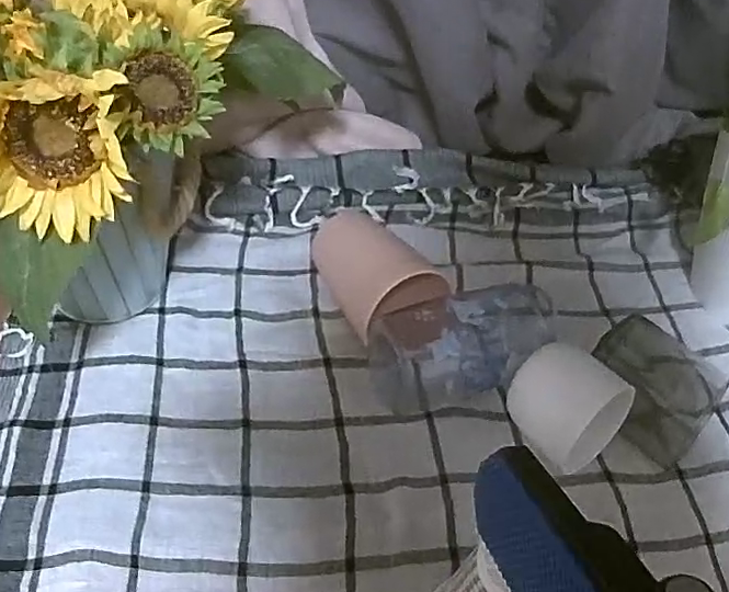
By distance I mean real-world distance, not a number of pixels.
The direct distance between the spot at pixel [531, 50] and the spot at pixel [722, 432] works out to 0.347 m.
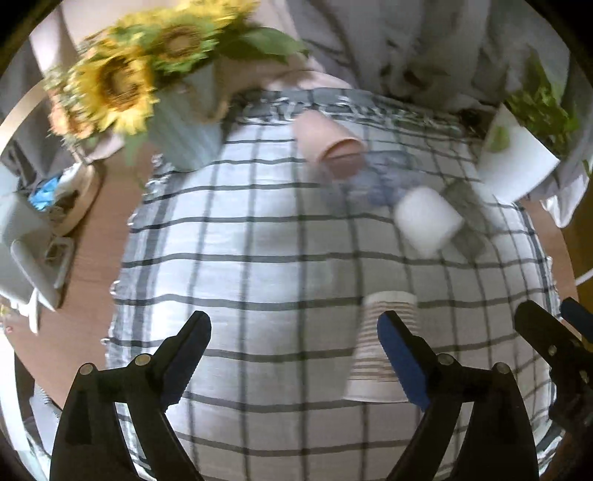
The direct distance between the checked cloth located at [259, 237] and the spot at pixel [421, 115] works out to 0.391 m.
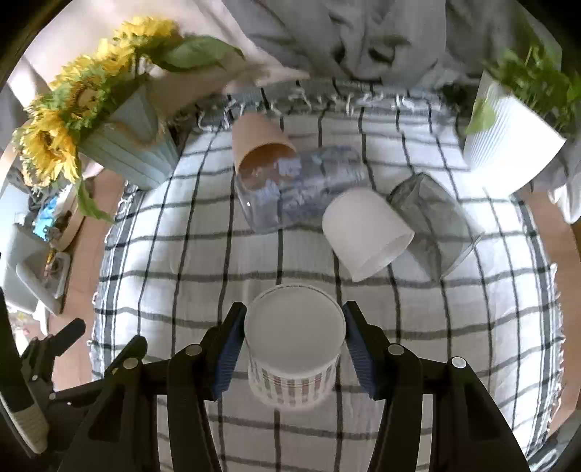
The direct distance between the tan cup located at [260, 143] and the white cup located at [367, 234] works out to 0.138 m.
